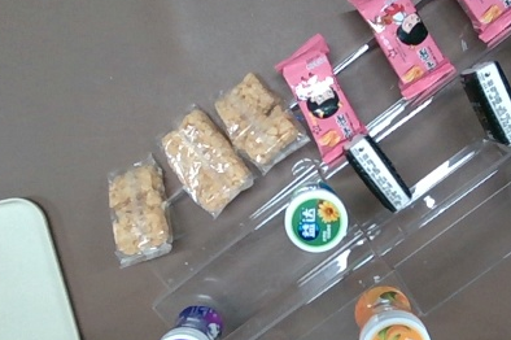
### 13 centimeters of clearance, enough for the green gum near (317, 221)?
yes

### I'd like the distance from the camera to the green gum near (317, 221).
43.4 centimeters

